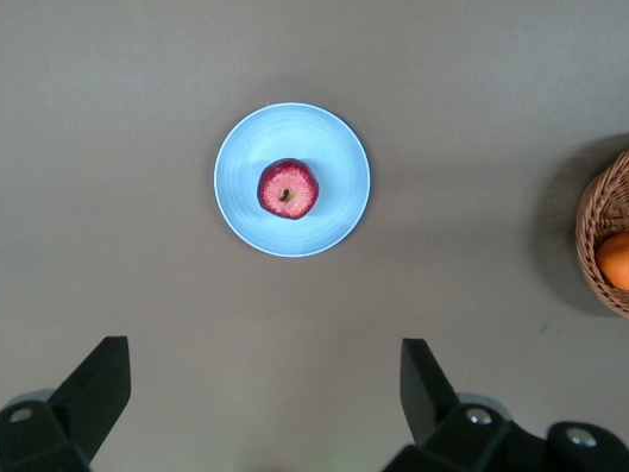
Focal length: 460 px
Suppose the blue plate at (302, 132) exactly fills one box and the dark red apple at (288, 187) exactly fills another. Which box holds the dark red apple, the smaller box or the bigger box?
the smaller box

Scanned at equal distance, which of the dark red apple or the blue plate at (302, 132) would fill fewer pixels of a time-of-flight sensor's image?
the dark red apple

